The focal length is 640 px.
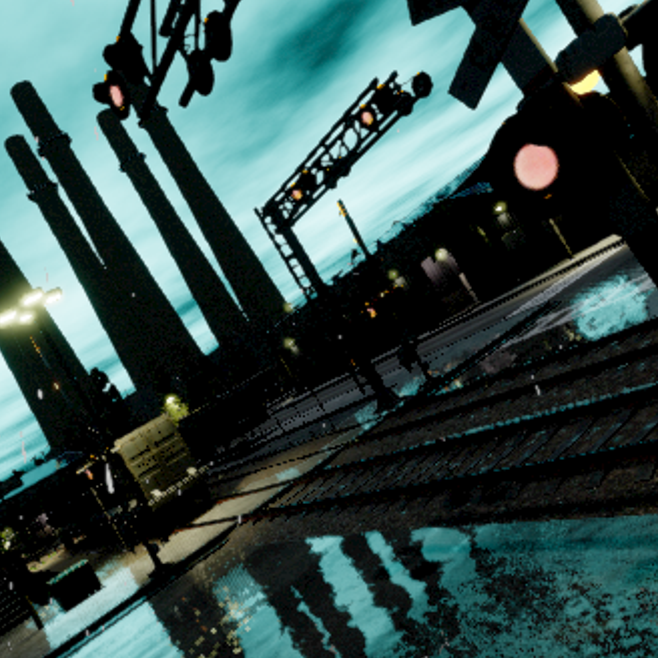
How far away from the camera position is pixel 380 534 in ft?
37.5

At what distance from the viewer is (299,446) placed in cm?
2687

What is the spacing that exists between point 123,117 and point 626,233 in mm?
7806

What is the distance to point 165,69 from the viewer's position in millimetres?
9384

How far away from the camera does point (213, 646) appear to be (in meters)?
10.1

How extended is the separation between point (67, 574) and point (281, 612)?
12511 mm

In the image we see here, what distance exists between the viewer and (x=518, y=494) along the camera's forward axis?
9.65m

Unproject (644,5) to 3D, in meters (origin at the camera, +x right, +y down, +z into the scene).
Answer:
(1.73, -1.79, 4.13)

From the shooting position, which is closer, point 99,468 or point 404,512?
point 404,512

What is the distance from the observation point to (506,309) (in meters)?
38.9

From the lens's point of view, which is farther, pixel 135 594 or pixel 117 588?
pixel 117 588

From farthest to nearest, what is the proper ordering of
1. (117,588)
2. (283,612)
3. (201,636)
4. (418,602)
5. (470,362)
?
(470,362) → (117,588) → (201,636) → (283,612) → (418,602)

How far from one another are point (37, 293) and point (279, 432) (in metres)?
21.9

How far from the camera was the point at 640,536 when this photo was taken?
7053 mm

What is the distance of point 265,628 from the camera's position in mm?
9756

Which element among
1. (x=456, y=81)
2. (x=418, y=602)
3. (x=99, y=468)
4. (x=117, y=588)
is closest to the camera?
(x=456, y=81)

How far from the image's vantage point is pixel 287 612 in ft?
32.7

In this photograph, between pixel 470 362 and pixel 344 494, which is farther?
pixel 470 362

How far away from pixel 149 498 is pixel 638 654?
823 inches

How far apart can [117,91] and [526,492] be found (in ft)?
27.9

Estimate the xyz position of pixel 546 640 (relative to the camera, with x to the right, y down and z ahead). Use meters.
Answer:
(1.97, 2.92, 6.01)

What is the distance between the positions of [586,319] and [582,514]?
14307mm

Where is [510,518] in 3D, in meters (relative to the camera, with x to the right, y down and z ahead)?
(2.46, 2.70, 9.17)
